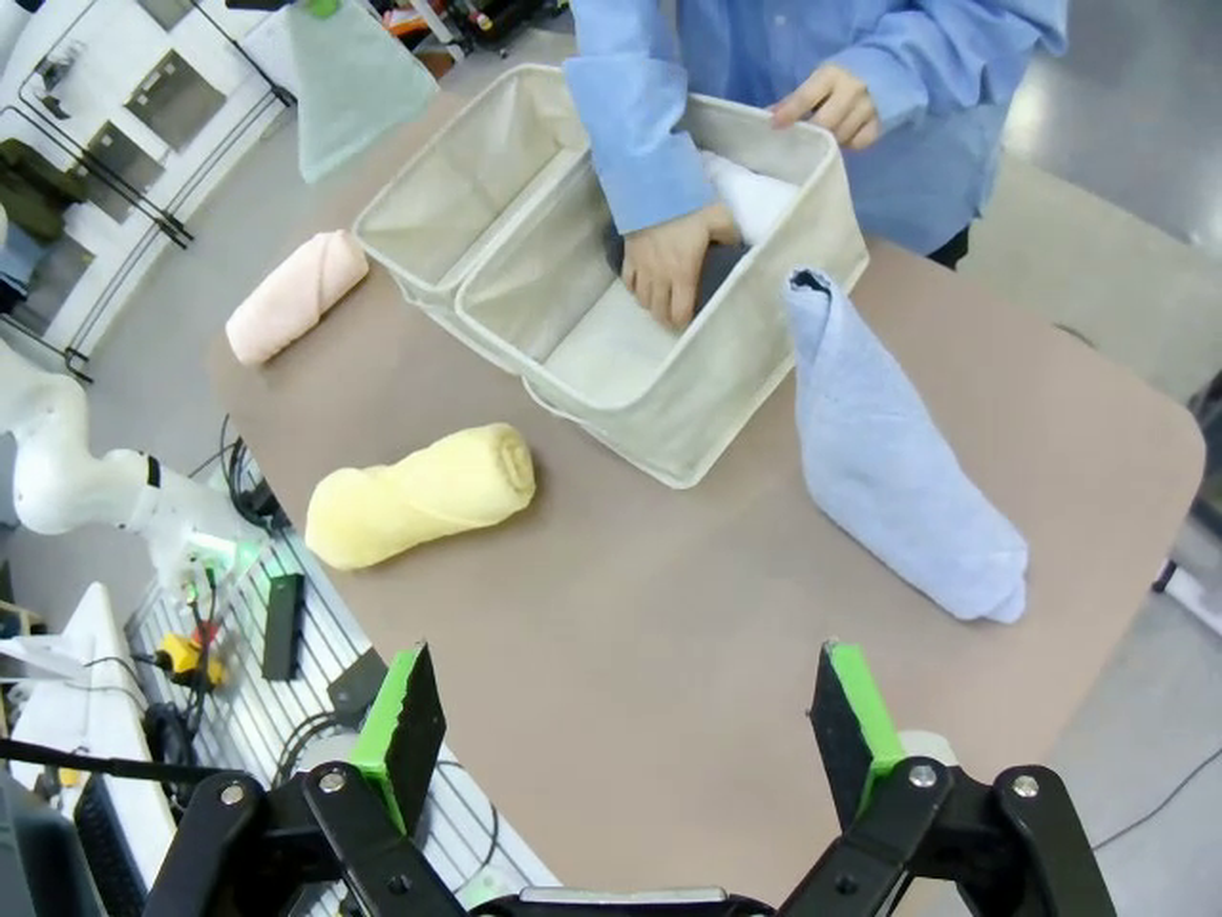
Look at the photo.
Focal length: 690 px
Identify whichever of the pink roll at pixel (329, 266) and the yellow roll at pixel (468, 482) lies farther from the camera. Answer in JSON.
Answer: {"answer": "pink roll"}
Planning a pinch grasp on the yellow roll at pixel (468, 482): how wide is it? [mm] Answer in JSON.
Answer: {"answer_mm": 76}
